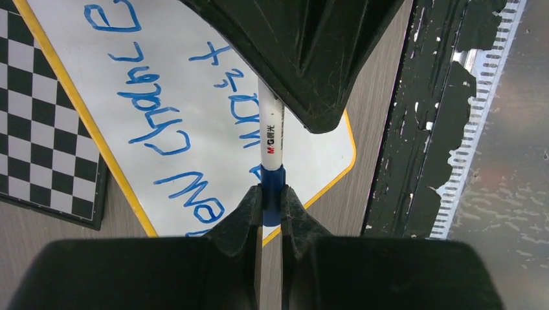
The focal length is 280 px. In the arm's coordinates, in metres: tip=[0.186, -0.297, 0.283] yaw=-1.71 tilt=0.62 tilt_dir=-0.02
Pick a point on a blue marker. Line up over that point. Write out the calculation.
Blue marker: pixel (271, 106)
Spot straight below the gripper: (284, 135)
Error right in the image ~ 0.005 m (measured in the arm's xy plane; from this camera angle, the point appears left of the landing spot)
Error up in the image ~ 0.047 m
Image right, in the arm's axes = (cos(yaw), sin(yaw)) = (cos(-1.71), sin(-1.71)) = (-0.139, -0.990)
Image up, in the arm's axes = (-sin(yaw), cos(yaw)) = (0.990, -0.139)
Move = error right * image right + error up * image up = 0.005 * (-0.139, -0.990) + 0.047 * (0.990, -0.139) = (0.046, -0.011) m
New position = tip + move = (0.186, -0.297) + (0.046, -0.011) = (0.232, -0.308) m
Distance to move = sqrt(0.046**2 + (-0.011)**2) = 0.047 m
Lined up to begin with (within 0.02 m)? 0.047 >= 0.02, so no
